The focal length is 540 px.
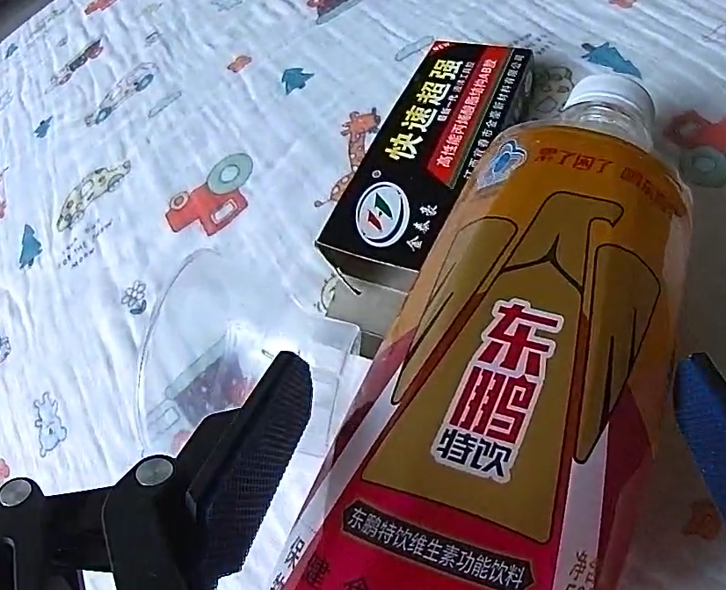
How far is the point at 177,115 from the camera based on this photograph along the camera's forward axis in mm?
259

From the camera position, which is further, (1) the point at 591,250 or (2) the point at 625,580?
(2) the point at 625,580

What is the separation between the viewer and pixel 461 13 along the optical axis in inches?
9.49

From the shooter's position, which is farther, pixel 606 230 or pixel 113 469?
pixel 113 469

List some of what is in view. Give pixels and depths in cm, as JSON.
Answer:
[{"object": "patterned tablecloth", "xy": [50, 89], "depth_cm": 32.2}, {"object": "black carton", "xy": [428, 159], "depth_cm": 17.9}]

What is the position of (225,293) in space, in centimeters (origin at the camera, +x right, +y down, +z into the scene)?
(-5.2, 0.0, 20.2)

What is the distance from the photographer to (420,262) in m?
0.163

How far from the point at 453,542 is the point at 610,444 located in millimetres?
33

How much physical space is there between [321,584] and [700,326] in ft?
0.444

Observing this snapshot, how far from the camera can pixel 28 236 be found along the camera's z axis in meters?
0.254

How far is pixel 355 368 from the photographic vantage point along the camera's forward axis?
0.575 feet

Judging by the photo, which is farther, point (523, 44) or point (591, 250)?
point (523, 44)

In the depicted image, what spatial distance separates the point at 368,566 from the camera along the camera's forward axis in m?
0.087

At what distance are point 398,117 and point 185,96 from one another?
0.137 metres

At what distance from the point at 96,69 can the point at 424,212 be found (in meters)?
0.274

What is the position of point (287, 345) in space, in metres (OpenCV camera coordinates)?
(-0.026, 0.018, 0.185)

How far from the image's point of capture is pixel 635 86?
14.4 cm

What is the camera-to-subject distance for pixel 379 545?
0.289ft
